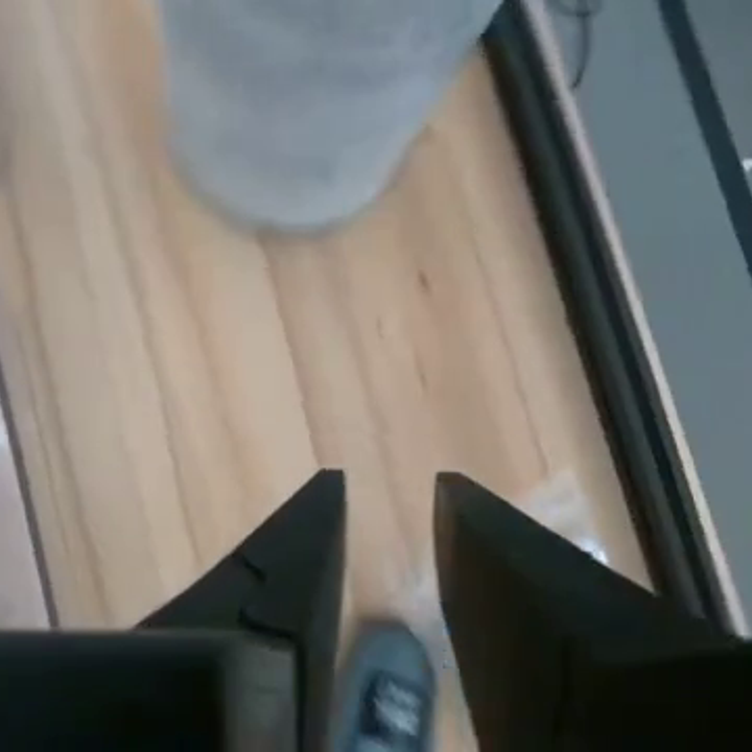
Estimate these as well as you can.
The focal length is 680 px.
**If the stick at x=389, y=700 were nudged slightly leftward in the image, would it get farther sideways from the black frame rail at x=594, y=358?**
yes

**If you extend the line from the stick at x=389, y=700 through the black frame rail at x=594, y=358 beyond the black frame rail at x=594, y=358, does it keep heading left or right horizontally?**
right

